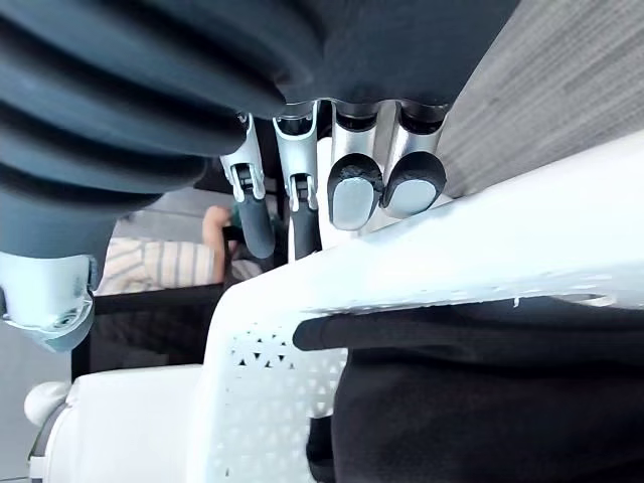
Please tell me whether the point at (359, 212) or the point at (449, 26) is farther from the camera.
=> The point at (359, 212)
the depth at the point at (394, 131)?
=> 3.9 inches
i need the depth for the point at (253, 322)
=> 7.0 inches
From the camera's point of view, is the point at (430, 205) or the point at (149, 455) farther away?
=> The point at (149, 455)
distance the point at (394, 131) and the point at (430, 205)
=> 1.1 inches
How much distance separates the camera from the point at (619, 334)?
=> 4.0 inches
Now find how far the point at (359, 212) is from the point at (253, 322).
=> 4.3 inches
